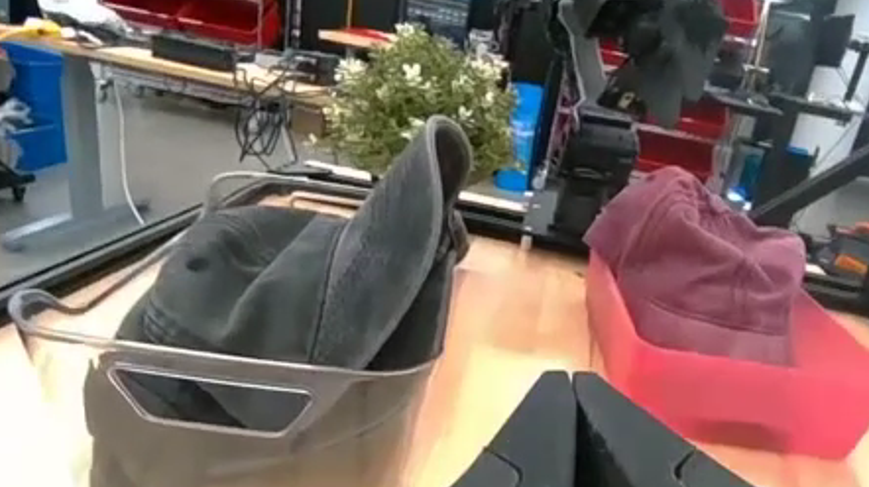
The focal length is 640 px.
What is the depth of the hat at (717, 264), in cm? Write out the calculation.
True size ~ 17.1 cm
Opposite edges: (591, 246), (803, 277)
Size in pixels = sqrt((803 - 591)**2 + (277 - 246)**2) = 214 px
Distance from the camera = focal length * true size / size in pixels = 640 * 17.1 / 214 = 51.1 cm
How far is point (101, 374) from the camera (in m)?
0.247
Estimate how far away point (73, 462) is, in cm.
28.5
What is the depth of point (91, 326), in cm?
42.8
